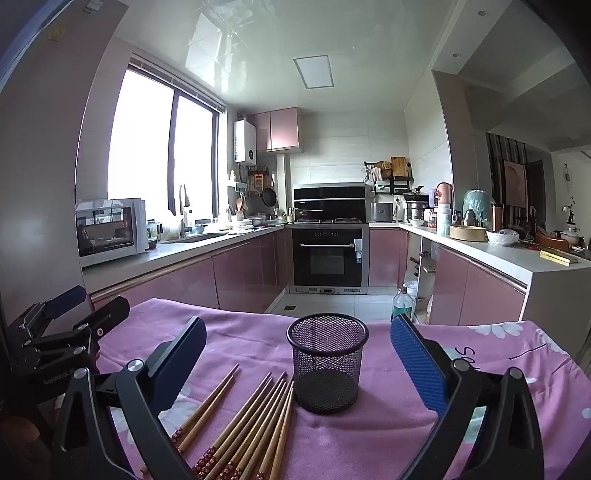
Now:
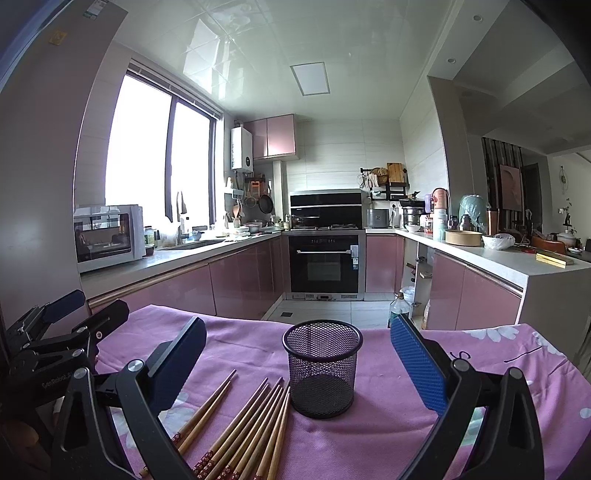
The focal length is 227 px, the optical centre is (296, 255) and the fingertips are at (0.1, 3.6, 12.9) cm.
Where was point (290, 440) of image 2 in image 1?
[294, 436]
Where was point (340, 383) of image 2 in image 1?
[344, 377]
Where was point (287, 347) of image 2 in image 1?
[291, 340]
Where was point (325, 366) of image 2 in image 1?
[330, 360]
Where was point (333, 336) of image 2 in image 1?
[338, 330]
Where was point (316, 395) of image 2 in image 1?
[320, 390]
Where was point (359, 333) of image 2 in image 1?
[364, 326]
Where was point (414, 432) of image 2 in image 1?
[419, 428]
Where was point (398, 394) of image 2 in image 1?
[404, 388]
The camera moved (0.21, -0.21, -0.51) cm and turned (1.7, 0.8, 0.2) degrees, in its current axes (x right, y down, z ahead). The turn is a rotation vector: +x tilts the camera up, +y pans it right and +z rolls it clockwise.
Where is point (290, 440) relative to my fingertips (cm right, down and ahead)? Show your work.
Same point in image 1: (294, 436)
Lens distortion: too large to triangulate
Depth by eye ≈ 17.6 cm
Right of the camera ≈ -0.6 cm
Down from the camera ≈ 19.2 cm
From the fingertips = (right, down, depth) - fingertips = (-0.6, 19.2, 17.6) - (0.1, 3.6, 12.9) = (-0.7, 15.6, 4.7) cm
Between the fingers? no
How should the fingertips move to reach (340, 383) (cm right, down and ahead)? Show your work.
Same point in image 1: (344, 377)
Lens distortion: too large to triangulate
Depth by eye ≈ 20.3 cm
Right of the camera ≈ 4.5 cm
Down from the camera ≈ 13.1 cm
From the fingertips = (right, down, depth) - fingertips = (4.5, 13.1, 20.3) - (0.1, 3.6, 12.9) = (4.4, 9.5, 7.4) cm
Between the fingers? no
